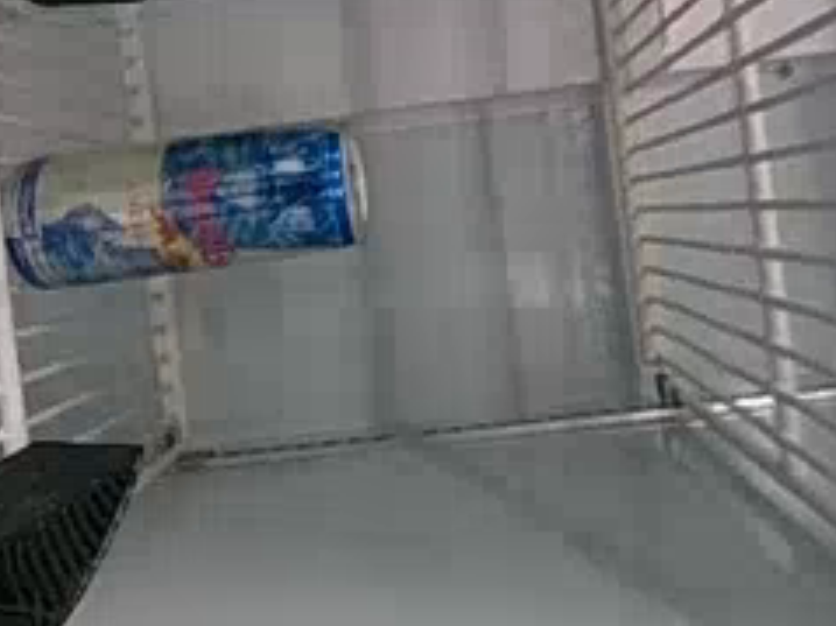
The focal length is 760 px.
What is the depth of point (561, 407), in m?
0.454
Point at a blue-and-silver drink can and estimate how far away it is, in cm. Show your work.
Pixel: (211, 201)
Opposite edges: (4, 228), (362, 183)
Size in pixels = √((362 - 4)² + (228 - 183)²) = 361 px
Actual size ≈ 13.4 cm
Depth = focal length · actual size / size in pixels = 760 · 13.4 / 361 = 28.2 cm
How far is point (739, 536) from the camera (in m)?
0.264
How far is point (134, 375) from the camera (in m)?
0.420
